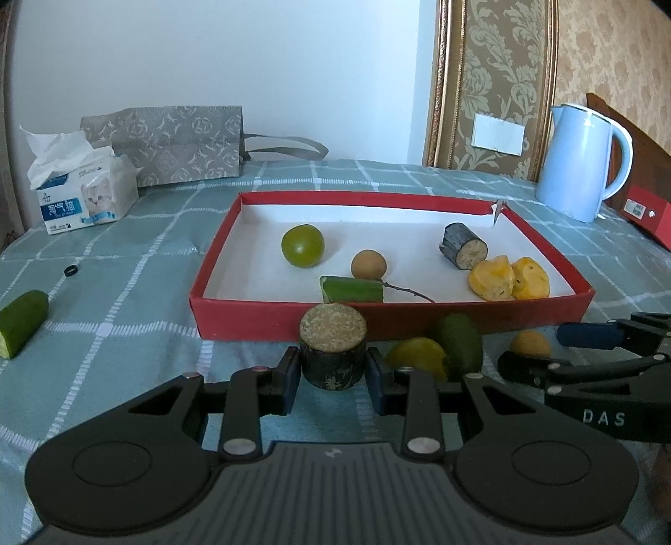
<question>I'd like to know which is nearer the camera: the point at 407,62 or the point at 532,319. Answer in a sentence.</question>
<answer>Between the point at 532,319 and the point at 407,62, the nearer to the camera turns out to be the point at 532,319.</answer>
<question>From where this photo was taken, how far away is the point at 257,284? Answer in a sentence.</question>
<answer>The distance between the lens and the point at 257,284 is 24.0 centimetres.</answer>
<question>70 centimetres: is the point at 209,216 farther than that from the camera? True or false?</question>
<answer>False.</answer>
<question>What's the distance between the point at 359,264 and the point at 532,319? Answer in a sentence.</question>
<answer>Measured in 3D, the distance from the point at 359,264 to the point at 532,319 is 14.2 centimetres.</answer>
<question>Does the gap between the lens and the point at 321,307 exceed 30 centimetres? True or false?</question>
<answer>False.</answer>
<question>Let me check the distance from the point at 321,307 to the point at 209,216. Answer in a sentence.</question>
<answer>The 3D distance between the point at 321,307 and the point at 209,216 comes to 25.4 centimetres.</answer>
